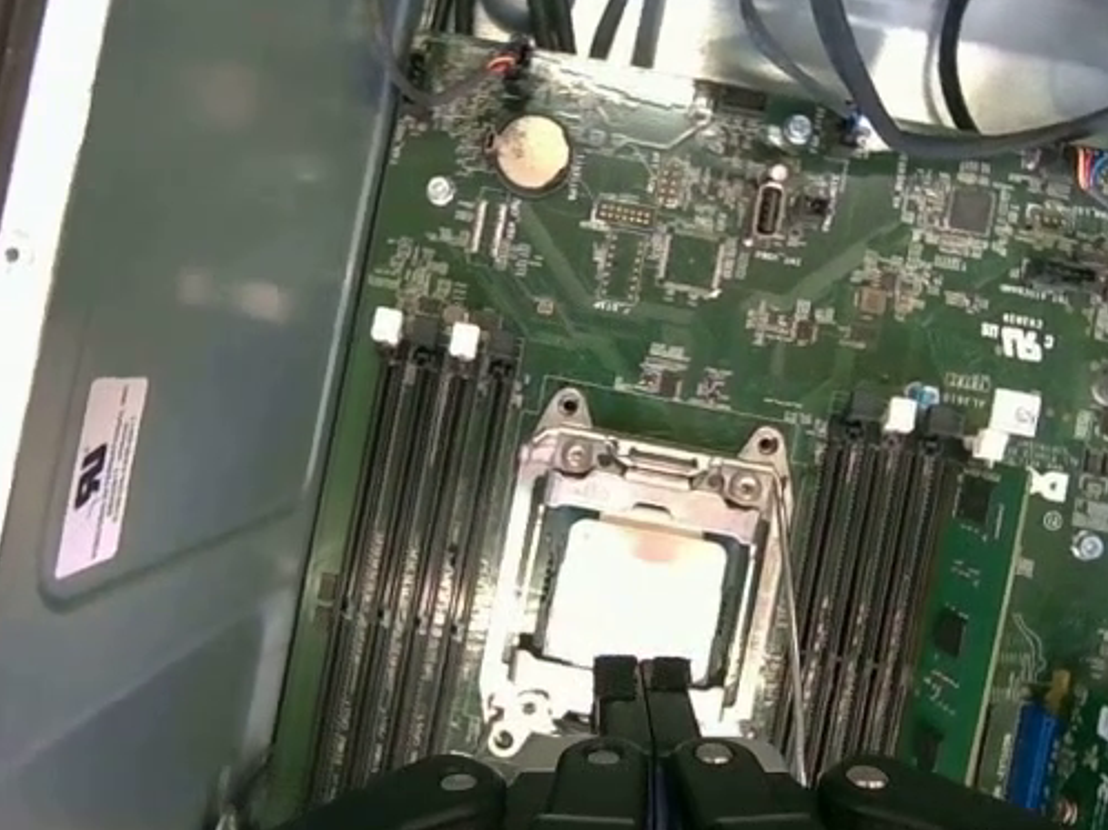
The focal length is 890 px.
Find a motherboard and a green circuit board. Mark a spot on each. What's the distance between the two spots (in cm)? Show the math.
Motherboard: at (689, 347), depth ~ 24.4 cm
Green circuit board: at (964, 285), depth ~ 24.4 cm
Gap in the image plane ~ 7.9 cm
Depth gap = 24.4 - 24.4 = 0.0 cm
Total distance = sqrt(gap in the image plane**2 + depth gap**2) = sqrt(7.9**2 + 0.0**2) = 7.9 cm
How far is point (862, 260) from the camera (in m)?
0.245
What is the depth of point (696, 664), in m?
0.235
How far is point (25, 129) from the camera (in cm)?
9.6
